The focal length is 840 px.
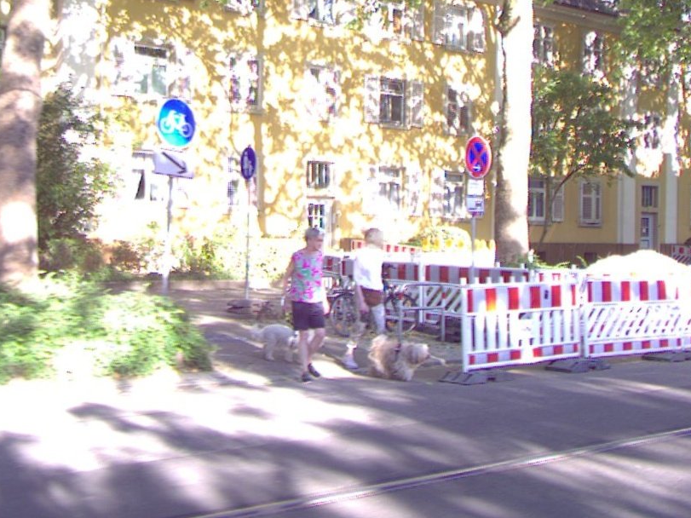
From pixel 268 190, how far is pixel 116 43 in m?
6.46

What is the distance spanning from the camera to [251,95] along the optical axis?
25320mm

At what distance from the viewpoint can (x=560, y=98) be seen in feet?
99.5

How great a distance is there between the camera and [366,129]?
28.4 metres

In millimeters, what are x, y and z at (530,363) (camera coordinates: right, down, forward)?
(2132, 1177, 10377)

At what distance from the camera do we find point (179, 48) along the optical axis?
2373 cm

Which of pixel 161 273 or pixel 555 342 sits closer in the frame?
pixel 555 342

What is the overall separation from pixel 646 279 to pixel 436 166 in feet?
61.9

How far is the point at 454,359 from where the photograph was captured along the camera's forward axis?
10513 millimetres

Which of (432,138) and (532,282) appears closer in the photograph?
(532,282)

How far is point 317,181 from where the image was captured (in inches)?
1068

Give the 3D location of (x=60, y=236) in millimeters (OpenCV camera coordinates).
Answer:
(-6444, -483, 18340)

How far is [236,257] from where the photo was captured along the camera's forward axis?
21430 mm

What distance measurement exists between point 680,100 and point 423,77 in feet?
51.6

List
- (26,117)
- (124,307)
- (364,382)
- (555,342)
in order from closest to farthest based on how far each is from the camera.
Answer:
(364,382) → (124,307) → (26,117) → (555,342)

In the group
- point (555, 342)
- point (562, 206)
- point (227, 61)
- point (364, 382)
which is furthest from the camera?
point (562, 206)

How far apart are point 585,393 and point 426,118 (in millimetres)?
22630

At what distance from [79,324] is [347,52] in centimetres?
2041

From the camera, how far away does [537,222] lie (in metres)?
34.1

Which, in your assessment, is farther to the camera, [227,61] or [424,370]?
[227,61]

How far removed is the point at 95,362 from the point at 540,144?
22.5 m

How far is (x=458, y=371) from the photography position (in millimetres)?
9363

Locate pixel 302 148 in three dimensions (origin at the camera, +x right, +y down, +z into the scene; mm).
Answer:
(-1427, -3384, 26761)
